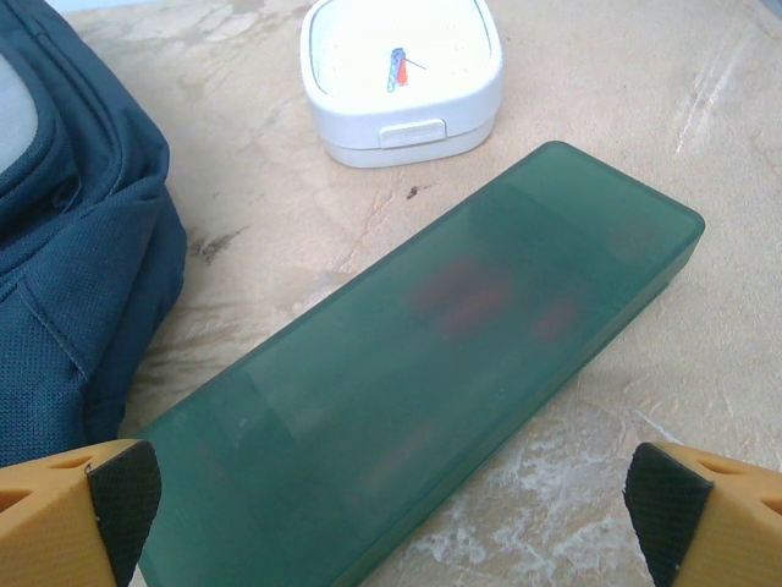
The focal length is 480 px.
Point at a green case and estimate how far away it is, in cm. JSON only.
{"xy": [428, 380], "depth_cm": 13.8}
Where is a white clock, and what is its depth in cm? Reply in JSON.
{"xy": [402, 73], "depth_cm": 21.8}
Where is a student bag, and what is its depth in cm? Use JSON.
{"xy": [73, 245], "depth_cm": 13.8}
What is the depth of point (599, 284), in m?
0.151
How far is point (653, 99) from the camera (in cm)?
24.2
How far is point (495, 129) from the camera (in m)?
0.240
